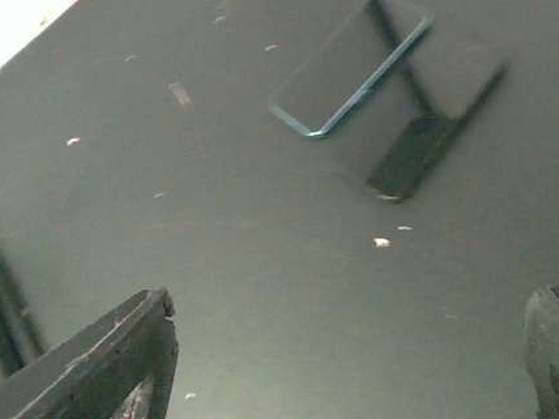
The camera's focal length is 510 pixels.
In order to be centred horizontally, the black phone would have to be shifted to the left.
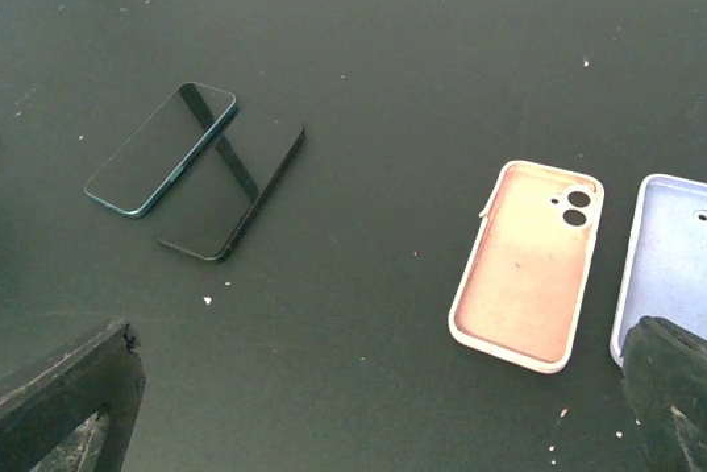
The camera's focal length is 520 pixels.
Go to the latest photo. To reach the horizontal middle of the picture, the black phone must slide right.
